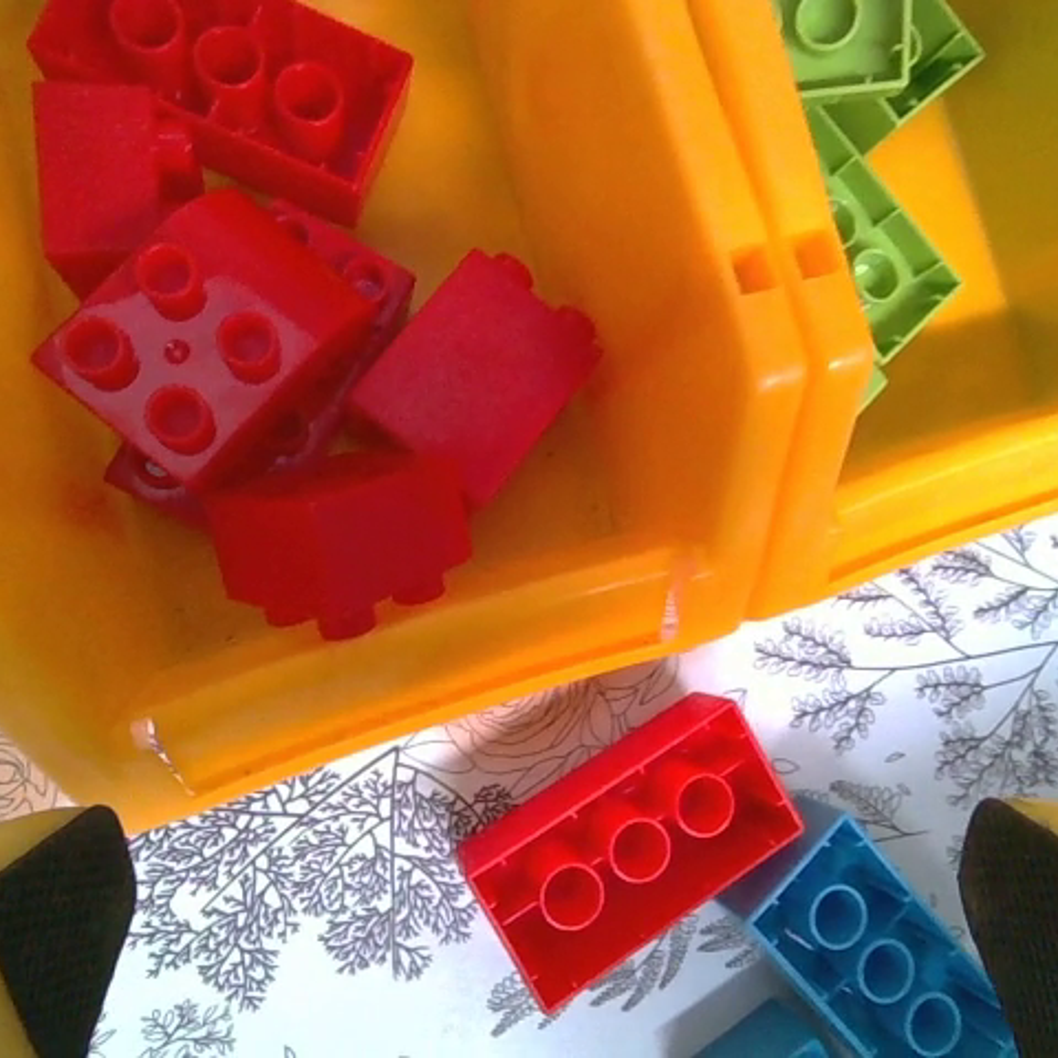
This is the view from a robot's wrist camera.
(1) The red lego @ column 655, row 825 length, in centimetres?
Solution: 6.3 cm
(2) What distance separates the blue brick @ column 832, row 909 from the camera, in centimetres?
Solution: 18.0 cm
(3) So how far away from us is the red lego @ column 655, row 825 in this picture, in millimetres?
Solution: 170 mm
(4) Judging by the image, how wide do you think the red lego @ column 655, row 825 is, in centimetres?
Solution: 3.4 cm
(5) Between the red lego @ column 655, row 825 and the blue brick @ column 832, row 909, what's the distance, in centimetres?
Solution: 4.6 cm
